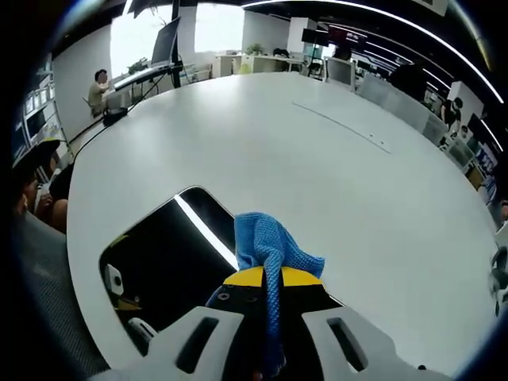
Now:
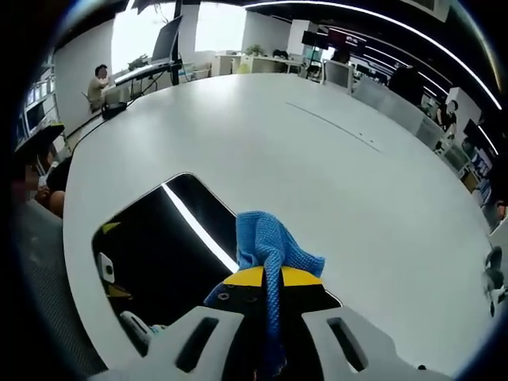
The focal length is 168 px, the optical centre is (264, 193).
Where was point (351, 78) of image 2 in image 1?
[353, 75]
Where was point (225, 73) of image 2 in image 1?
[226, 74]
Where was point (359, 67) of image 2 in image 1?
[359, 63]
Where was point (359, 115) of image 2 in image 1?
[363, 113]
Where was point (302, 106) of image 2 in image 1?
[306, 105]
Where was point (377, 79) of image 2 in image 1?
[378, 75]
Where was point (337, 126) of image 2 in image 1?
[343, 125]
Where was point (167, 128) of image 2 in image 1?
[169, 132]
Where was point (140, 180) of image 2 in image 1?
[143, 187]
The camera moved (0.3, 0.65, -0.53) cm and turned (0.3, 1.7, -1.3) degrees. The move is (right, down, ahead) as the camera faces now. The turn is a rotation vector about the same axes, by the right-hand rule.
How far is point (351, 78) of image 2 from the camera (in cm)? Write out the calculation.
Same point in image 1: (353, 75)
Lens distortion: too large to triangulate
Depth ≈ 131.8 cm
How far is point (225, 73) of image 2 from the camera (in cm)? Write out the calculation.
Same point in image 1: (226, 74)
Lens distortion: too large to triangulate
Depth ≈ 350.7 cm
